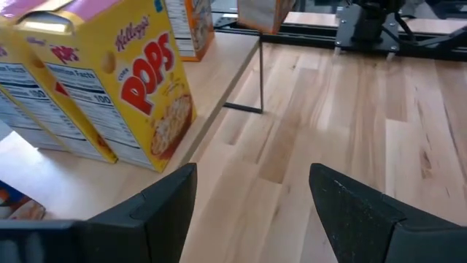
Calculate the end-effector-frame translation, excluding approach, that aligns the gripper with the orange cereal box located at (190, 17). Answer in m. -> Left by 0.059m / up by 0.087m
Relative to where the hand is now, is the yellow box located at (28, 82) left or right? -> Left
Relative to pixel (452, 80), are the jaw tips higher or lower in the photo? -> Lower
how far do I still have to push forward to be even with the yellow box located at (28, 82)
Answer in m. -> 0.048m
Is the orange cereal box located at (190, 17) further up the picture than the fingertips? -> Yes
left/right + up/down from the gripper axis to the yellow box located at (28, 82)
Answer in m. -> Left by 0.137m / up by 0.036m
